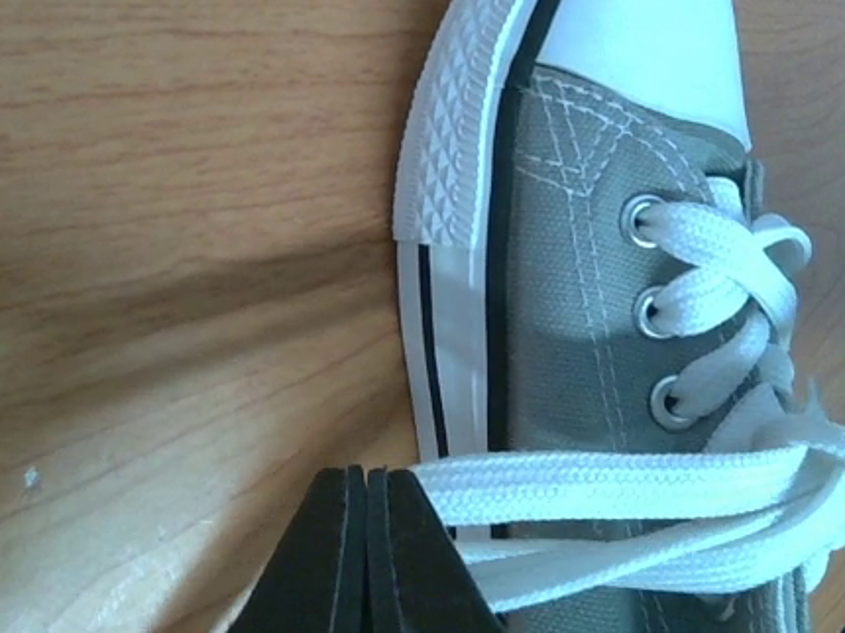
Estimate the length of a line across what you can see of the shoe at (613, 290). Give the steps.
Physical span ≈ 11.4 cm
Opposite edges: (443, 21), (805, 592)
Span in pixels = √((805 − 443)² + (592 − 21)²) = 676 px
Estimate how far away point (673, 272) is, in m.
0.134
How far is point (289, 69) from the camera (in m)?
0.143
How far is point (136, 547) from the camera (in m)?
0.122
